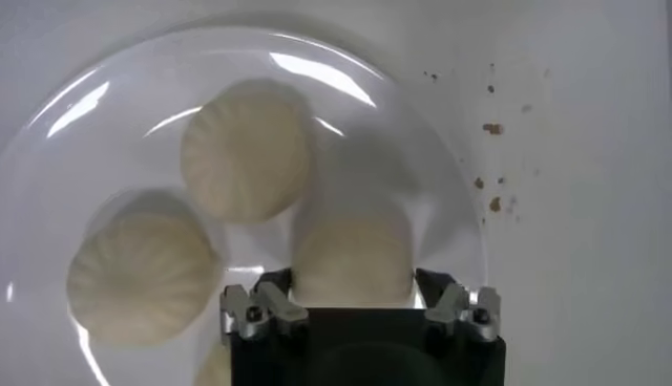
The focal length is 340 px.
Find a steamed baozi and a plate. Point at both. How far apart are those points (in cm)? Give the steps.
Steamed baozi: pixel (143, 275), depth ≈ 19.2 cm
Plate: pixel (89, 161), depth ≈ 21.3 cm
Gap in the image plane ≈ 8.1 cm
Depth gap = 21.3 - 19.2 = 2.1 cm
Straight-line distance = sqrt(gap in the image plane^2 + depth gap^2) = sqrt(8.1^2 + 2.1^2) = 8.4 cm
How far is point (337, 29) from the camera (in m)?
0.24
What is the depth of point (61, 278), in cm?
21.4
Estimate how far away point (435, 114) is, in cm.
24.9
